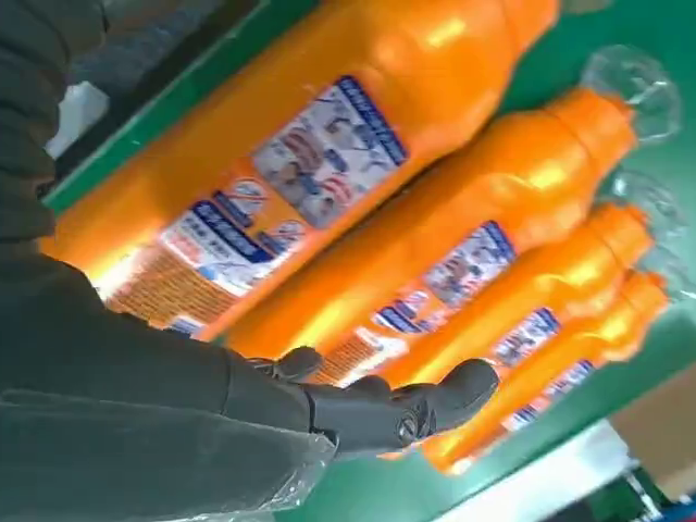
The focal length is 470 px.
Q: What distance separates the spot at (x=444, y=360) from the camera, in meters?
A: 0.354 meters
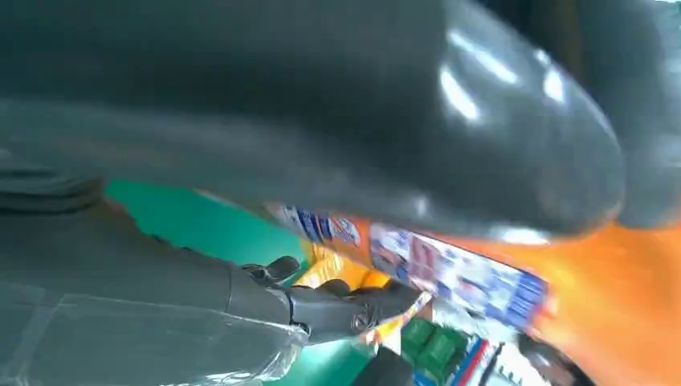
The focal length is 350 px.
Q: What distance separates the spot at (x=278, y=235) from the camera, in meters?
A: 0.397 meters
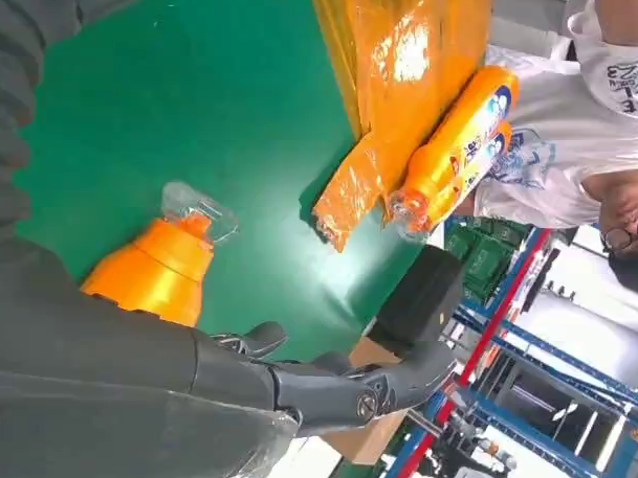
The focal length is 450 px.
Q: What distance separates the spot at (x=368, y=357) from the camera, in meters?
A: 0.889 meters
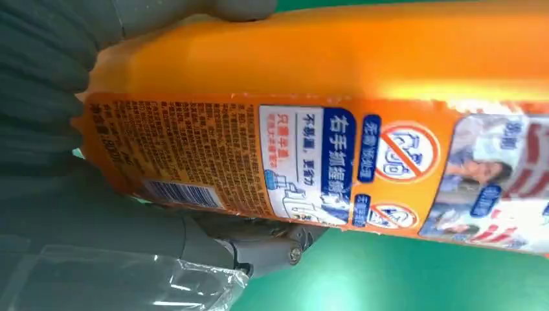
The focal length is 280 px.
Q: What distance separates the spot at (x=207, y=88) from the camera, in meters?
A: 0.076 meters
